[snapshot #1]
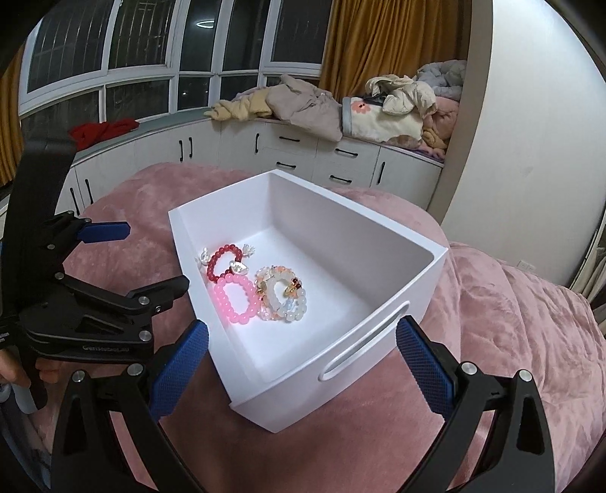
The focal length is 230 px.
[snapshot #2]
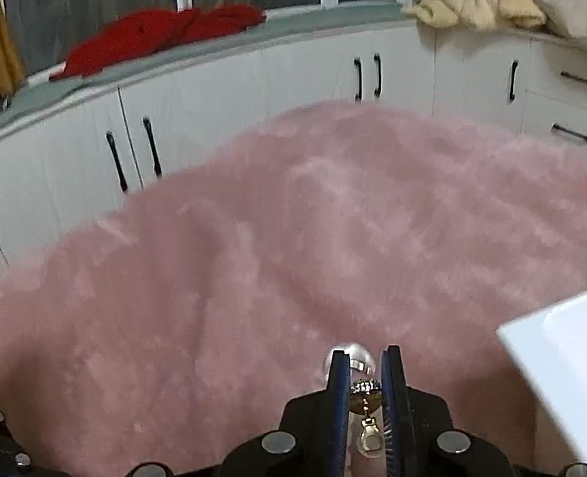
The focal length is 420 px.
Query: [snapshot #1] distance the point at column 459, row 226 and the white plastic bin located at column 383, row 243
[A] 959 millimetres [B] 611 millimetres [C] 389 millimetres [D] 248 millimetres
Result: [A] 959 millimetres
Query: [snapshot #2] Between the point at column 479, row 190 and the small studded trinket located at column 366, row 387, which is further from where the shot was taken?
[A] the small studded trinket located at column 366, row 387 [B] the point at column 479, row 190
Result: [B] the point at column 479, row 190
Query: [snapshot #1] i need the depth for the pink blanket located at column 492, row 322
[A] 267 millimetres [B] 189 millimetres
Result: [A] 267 millimetres
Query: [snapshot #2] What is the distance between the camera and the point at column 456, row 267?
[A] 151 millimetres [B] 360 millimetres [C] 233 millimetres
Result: [C] 233 millimetres
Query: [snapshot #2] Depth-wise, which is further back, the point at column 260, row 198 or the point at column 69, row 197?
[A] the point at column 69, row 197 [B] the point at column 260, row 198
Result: [A] the point at column 69, row 197
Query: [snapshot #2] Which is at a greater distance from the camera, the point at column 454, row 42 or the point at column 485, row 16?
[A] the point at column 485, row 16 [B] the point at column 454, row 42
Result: [B] the point at column 454, row 42
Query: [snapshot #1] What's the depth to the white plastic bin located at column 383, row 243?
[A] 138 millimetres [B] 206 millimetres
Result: [B] 206 millimetres
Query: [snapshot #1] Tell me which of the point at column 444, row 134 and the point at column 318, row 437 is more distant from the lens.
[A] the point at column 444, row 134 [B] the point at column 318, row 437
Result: [A] the point at column 444, row 134
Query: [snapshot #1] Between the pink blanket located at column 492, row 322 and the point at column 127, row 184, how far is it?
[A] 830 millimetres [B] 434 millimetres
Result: [A] 830 millimetres
